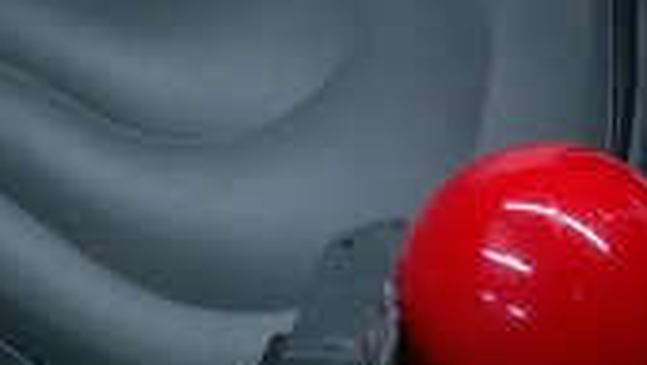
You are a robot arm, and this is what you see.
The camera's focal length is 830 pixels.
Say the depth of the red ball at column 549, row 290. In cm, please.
8
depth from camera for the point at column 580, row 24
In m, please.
0.15
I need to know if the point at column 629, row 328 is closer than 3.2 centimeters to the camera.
nope
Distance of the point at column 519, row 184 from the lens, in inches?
3
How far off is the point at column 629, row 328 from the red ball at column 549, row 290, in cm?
1
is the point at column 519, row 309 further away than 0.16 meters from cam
nope
